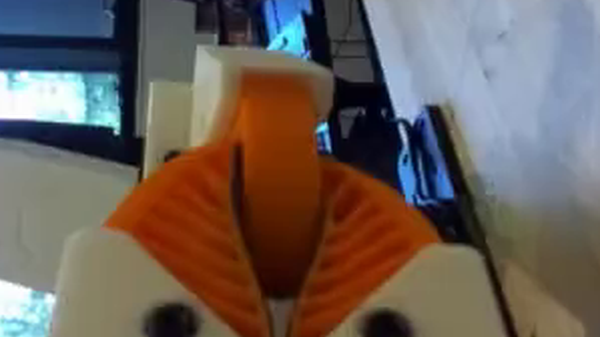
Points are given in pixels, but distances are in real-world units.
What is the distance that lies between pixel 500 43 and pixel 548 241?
0.115 meters

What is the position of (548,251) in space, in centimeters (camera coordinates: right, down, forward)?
(12.0, 4.0, 36.3)

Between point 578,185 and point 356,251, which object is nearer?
point 356,251

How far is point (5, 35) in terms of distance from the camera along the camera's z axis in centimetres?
316.6

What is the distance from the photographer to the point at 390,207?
0.549 feet

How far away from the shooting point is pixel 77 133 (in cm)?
35.3

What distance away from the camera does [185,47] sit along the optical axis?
10.384 ft

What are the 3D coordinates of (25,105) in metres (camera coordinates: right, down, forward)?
(-1.194, -0.275, 3.127)

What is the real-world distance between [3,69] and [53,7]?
0.361 metres

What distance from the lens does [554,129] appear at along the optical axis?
1.174 feet

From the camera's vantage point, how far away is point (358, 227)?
0.533 feet

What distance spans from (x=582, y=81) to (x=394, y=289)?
0.230 meters

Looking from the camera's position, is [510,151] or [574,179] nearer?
[574,179]

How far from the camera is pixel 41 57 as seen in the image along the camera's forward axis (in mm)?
3168

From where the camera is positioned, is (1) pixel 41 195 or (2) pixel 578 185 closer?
(1) pixel 41 195

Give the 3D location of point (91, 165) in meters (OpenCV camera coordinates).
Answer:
(-0.084, -0.001, 0.292)

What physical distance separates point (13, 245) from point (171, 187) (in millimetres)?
156

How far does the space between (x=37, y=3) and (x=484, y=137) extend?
10.402 ft

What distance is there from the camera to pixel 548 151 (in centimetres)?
36.2

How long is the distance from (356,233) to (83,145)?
21.8 centimetres

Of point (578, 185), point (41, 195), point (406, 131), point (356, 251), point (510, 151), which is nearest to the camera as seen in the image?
point (356, 251)

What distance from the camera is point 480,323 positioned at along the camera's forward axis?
5.34 inches

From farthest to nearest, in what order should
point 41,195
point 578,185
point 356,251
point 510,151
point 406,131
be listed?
point 406,131, point 510,151, point 578,185, point 41,195, point 356,251
